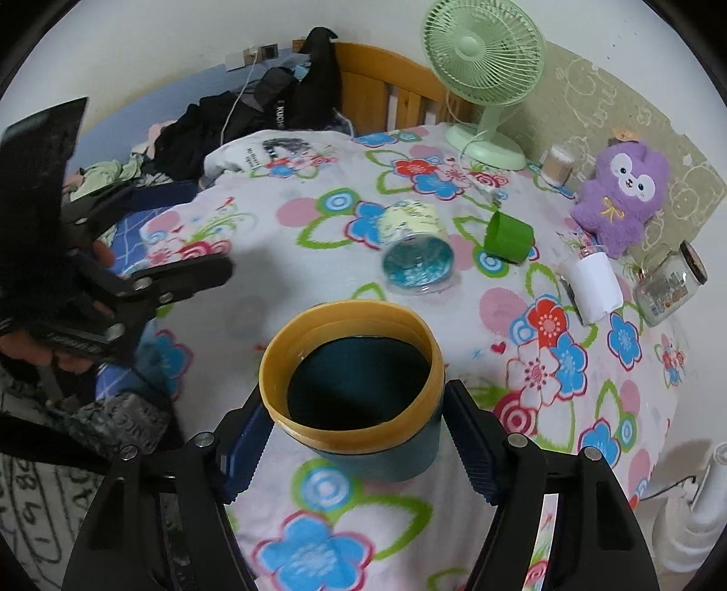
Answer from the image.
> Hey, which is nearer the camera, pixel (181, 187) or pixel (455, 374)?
Pixel (181, 187)
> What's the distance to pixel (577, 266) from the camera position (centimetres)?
24.9 centimeters
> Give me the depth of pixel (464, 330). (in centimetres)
25.6 centimeters
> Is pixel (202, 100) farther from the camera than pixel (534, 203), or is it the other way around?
Pixel (202, 100)
